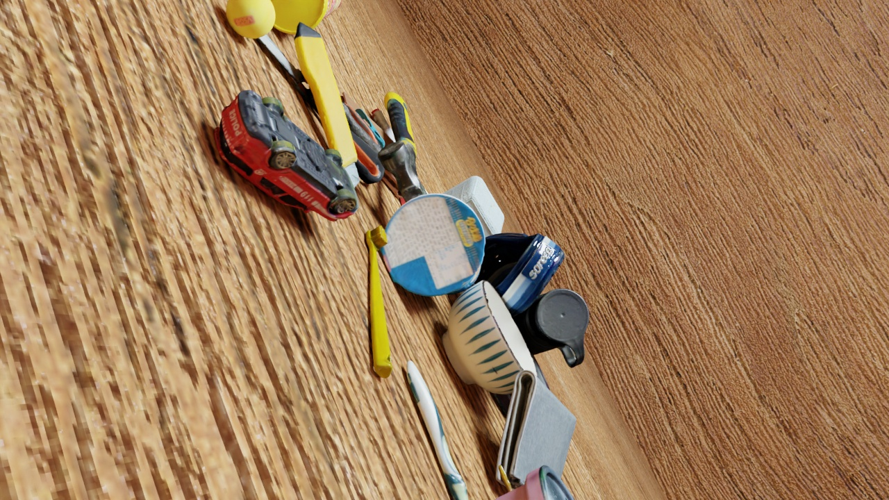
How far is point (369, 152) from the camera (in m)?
0.779
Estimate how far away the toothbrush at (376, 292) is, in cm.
51.7
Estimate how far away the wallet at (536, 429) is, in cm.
61.0
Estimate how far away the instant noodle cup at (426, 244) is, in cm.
64.4
